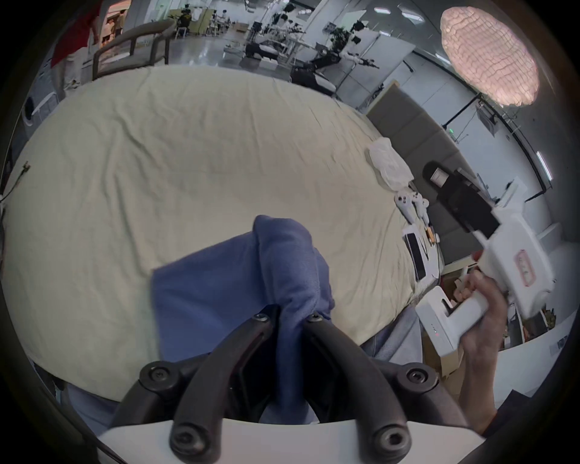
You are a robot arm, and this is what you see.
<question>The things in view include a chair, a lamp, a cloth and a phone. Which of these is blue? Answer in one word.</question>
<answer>Cloth</answer>
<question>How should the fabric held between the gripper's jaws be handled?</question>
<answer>Grip it gently and lift it slowly so it doesn't snag or slip.</answer>
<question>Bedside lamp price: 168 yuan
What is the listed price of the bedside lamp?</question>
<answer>168 yuan</answer>
<question>Let me know the depth of the spot at (407, 325). Roughly is fine. Tell me briefly.</question>
<answer>It's roughly 33 centimetres from the lens.</answer>
<question>What's the length of the vector from the bed @ (188, 150) to the spot at (363, 237)? Roughly is fine. Tell me briefly.</question>
<answer>~43 centimetres</answer>
<question>Camera distance of the spot at (435, 230)? Roughly is fine. Tell me briefly.</question>
<answer>It's about 68 centimetres away.</answer>
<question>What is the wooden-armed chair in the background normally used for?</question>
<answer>Sitting on</answer>
<question>Which one is deeper in the image, the spot at (287, 201) or the spot at (363, 237)? Tell me briefly.</question>
<answer>I'd go with the spot at (363, 237).</answer>
